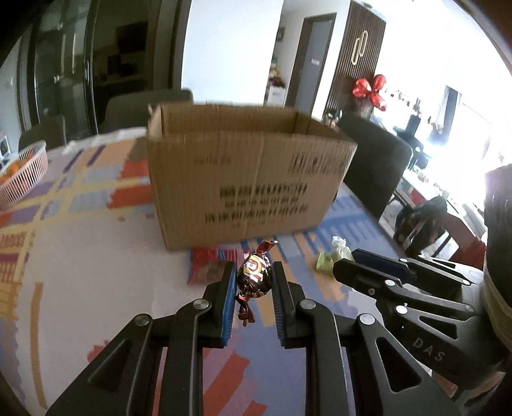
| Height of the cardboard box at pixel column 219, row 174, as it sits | 0.151 m |
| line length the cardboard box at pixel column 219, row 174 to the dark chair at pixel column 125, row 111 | 0.693 m |
